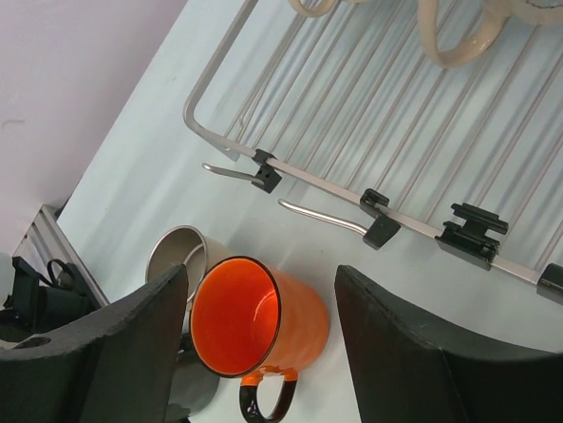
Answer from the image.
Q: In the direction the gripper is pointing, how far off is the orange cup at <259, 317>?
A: 6.9 cm or so.
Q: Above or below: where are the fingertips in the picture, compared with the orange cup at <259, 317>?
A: In the picture, the fingertips are above the orange cup at <259, 317>.
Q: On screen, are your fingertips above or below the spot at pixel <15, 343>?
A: The fingertips appear above the spot at pixel <15, 343> in the image.
